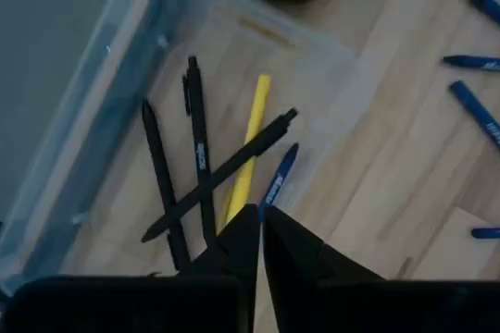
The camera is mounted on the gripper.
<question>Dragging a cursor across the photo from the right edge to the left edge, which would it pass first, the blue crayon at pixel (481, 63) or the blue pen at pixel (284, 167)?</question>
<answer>The blue crayon</answer>
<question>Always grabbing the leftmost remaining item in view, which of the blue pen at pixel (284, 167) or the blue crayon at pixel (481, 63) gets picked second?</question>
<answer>The blue crayon</answer>
